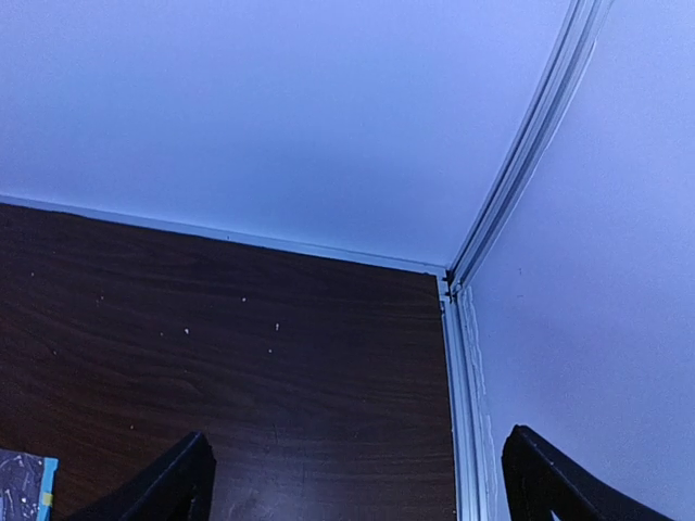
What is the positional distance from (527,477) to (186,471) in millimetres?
86

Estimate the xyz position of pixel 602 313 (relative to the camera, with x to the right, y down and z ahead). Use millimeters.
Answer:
(214, 47, 264)

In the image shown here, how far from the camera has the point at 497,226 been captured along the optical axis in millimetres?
485

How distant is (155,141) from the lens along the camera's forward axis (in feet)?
1.454

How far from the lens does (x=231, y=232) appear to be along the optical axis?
21.18 inches

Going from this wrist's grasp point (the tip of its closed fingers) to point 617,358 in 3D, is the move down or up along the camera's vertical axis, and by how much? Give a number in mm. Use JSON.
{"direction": "down", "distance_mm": 26}

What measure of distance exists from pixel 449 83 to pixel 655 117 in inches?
9.20

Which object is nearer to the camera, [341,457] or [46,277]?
[341,457]

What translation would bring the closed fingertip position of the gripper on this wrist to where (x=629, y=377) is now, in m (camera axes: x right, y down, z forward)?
(0.208, 0.036, 0.123)

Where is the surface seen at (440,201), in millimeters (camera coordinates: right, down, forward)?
(121, -78, 498)

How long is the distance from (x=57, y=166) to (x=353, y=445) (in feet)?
2.015

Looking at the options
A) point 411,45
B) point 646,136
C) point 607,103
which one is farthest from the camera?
point 411,45

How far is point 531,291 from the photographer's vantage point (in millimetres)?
382

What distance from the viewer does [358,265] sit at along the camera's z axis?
542 mm

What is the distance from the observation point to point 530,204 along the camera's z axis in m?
0.422

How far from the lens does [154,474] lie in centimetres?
6.8

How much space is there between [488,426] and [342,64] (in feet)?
1.482

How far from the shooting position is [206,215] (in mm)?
526

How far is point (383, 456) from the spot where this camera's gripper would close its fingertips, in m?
0.306

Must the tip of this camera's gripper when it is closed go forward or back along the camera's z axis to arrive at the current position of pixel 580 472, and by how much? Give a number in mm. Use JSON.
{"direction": "back", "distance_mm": 33}

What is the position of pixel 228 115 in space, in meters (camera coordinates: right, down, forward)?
(-0.156, -0.179, 0.422)

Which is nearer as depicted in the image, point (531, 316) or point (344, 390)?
point (531, 316)

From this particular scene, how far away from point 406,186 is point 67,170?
544mm

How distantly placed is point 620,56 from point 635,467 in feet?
1.204

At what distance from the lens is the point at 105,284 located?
0.427 metres

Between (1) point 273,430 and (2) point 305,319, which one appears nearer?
(1) point 273,430

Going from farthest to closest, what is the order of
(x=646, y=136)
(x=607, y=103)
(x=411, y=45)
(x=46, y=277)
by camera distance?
1. (x=46, y=277)
2. (x=411, y=45)
3. (x=607, y=103)
4. (x=646, y=136)
